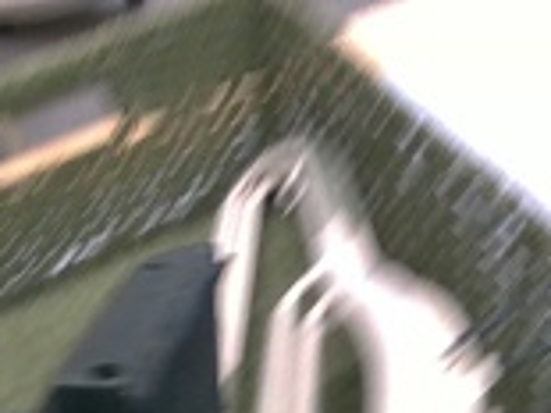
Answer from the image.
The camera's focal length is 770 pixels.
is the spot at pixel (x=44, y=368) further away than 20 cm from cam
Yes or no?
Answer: yes
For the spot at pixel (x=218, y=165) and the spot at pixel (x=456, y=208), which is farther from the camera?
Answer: the spot at pixel (x=218, y=165)
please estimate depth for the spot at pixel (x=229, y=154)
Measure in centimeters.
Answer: 42.1 cm
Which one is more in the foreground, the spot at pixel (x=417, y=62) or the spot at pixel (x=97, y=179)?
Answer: the spot at pixel (x=97, y=179)
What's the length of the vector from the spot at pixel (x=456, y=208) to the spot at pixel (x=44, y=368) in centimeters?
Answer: 20.9 cm
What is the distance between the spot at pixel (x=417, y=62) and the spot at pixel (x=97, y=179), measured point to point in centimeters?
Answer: 24.2 cm
